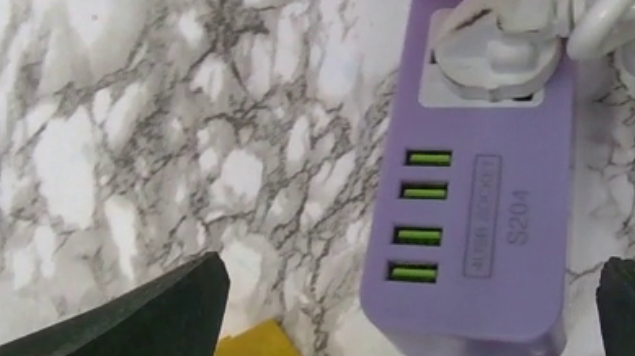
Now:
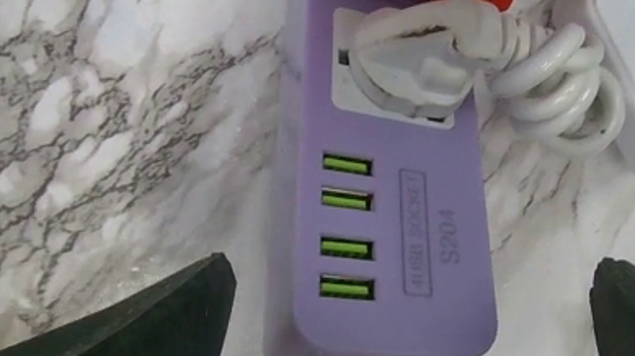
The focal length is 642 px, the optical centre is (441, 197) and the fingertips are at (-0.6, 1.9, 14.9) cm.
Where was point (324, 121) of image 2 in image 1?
[408, 122]
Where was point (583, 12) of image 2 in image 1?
out of view
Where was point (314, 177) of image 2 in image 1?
[392, 174]
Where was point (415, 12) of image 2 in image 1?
[470, 0]
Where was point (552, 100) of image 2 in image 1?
out of view
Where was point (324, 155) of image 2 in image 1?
[407, 153]
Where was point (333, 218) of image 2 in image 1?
[408, 209]
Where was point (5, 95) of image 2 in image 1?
[268, 138]
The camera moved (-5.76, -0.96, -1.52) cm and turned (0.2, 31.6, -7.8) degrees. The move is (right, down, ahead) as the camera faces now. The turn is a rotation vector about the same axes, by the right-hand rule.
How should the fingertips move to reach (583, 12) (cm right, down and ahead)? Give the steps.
Match in image 1: out of view, so can't triangulate
Estimated depth ~ 21.6 cm
Right of the camera = (x - centre x) * depth / focal length = (583 - 441) * 21.6 / 642 = 4.8 cm
Down from the camera = (y - centre y) * depth / focal length = (12 - 197) * 21.6 / 642 = -6.2 cm
From the fingertips = (right, down, depth) - fingertips = (4.8, -6.2, 21.6) - (-0.6, 1.9, 14.9) = (5.4, -8.1, 6.7) cm
Between the fingers? no
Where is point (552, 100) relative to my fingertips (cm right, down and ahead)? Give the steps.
Match in image 1: out of view, so can't triangulate
Estimated depth ~ 17.6 cm
Right of the camera = (x - centre x) * depth / focal length = (552 - 441) * 17.6 / 642 = 3.0 cm
Down from the camera = (y - centre y) * depth / focal length = (100 - 197) * 17.6 / 642 = -2.7 cm
From the fingertips = (right, down, depth) - fingertips = (3.0, -2.7, 17.6) - (-0.6, 1.9, 14.9) = (3.6, -4.6, 2.7) cm
Between the fingers? no
